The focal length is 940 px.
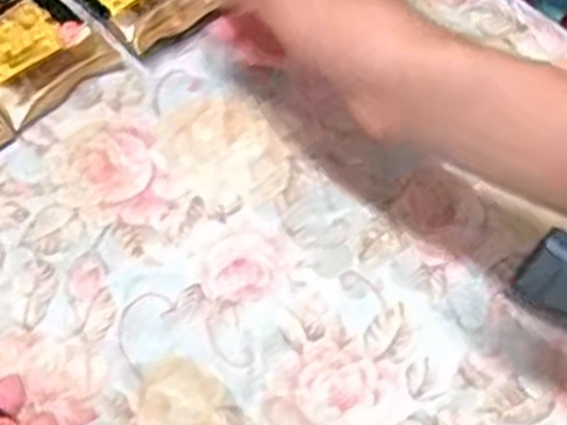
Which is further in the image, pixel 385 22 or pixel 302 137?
pixel 302 137

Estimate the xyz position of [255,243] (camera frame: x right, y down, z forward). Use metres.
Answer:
(-0.015, 0.016, 0.497)

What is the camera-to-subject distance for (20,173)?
19.32 inches

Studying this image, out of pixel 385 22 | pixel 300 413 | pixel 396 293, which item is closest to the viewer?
pixel 385 22

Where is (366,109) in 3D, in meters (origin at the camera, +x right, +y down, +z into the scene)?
(0.036, -0.045, 0.422)

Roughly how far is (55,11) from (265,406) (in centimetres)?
25.8

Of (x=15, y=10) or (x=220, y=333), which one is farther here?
(x=15, y=10)

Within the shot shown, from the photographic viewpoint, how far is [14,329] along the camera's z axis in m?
0.444

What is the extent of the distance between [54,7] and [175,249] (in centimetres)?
16.8

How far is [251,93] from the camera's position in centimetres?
54.7

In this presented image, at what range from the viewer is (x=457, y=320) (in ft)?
1.626

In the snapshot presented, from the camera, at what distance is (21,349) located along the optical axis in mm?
439

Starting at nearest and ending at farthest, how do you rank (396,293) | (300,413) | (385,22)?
(385,22), (300,413), (396,293)

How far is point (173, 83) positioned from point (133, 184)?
0.248 ft

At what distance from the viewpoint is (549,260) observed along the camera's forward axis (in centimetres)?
38.3

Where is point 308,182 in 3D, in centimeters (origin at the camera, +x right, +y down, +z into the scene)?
(1.3, -1.6, 52.3)

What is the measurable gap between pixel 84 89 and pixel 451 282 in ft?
0.746

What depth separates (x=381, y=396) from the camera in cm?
46.4

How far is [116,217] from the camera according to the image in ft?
1.600

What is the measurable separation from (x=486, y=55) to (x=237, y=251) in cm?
16.8

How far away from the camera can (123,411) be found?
0.435 meters

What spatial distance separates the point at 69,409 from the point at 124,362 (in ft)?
0.115
